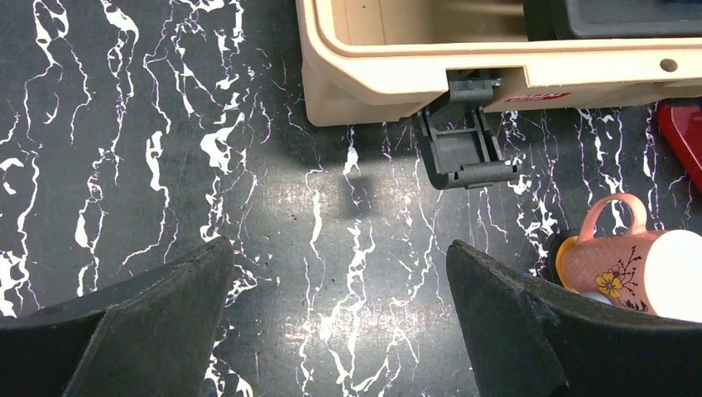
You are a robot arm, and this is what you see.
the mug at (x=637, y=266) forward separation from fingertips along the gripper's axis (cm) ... 6.5
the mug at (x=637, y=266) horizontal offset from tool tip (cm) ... 24.6 to the right
